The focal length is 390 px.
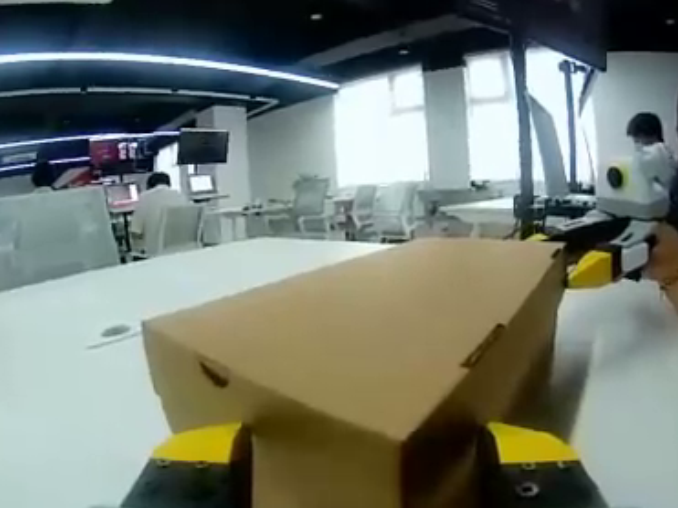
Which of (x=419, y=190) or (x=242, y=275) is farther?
(x=419, y=190)

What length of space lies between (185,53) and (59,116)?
2439mm

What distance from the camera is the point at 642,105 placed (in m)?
3.06

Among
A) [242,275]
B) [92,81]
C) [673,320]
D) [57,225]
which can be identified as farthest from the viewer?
[92,81]

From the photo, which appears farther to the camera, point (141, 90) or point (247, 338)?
point (141, 90)

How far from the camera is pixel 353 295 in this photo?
0.20 m

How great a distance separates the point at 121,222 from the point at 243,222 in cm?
159.8

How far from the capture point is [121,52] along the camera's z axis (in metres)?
3.07

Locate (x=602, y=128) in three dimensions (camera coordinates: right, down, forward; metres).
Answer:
(2.938, -1.434, 3.418)

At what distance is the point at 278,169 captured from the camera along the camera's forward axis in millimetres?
6025

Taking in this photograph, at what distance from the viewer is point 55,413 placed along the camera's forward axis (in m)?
0.23

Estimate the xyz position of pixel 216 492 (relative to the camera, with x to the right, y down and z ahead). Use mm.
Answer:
(-29, 54, 72)

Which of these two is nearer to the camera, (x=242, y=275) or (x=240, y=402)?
(x=240, y=402)

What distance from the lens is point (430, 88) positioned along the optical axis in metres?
4.63

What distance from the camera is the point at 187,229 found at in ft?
8.90

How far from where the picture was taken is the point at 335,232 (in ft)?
14.52

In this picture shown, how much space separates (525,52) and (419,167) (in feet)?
13.41

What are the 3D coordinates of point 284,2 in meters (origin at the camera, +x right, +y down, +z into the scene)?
(-0.542, -2.364, 3.039)

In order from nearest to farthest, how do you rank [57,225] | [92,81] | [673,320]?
[673,320] → [57,225] → [92,81]

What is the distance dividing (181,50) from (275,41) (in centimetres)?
107.6

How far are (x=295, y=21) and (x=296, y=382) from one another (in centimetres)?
419.4

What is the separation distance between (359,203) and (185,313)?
4356mm

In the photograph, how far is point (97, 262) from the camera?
101.8 centimetres
